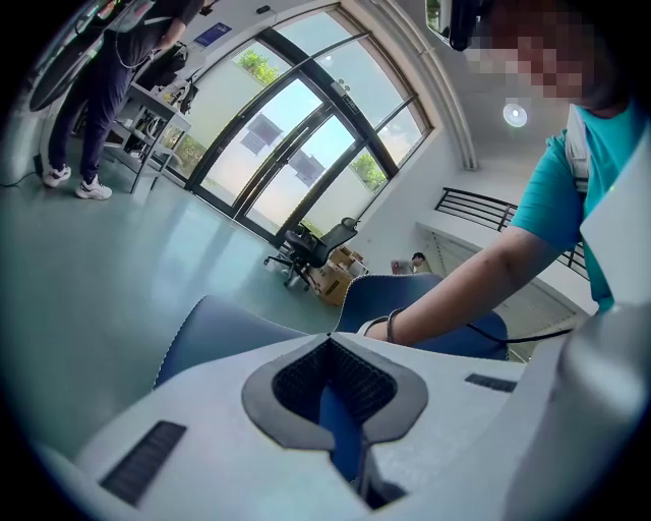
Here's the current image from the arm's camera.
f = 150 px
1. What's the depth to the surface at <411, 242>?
353.0 centimeters, roughly.
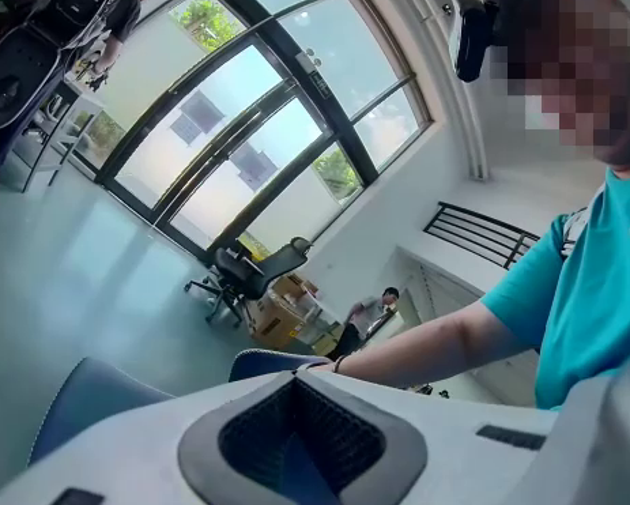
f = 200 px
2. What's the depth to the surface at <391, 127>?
313.4 centimeters, roughly.
